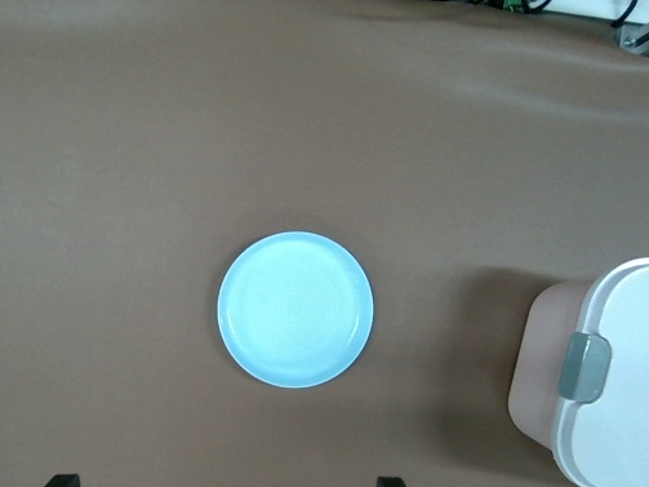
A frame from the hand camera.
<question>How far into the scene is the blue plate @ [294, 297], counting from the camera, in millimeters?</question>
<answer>Approximately 608 millimeters</answer>
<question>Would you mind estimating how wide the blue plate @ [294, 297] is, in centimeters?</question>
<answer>Approximately 18.4 centimeters</answer>
